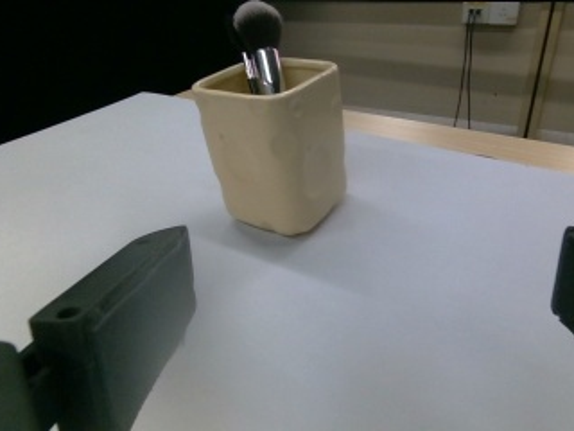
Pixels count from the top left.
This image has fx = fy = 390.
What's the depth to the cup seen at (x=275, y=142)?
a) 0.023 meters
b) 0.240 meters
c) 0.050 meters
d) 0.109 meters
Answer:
b)
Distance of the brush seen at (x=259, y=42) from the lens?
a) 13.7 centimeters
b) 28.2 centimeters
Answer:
b)
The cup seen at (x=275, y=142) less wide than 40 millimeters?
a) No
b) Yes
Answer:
a)
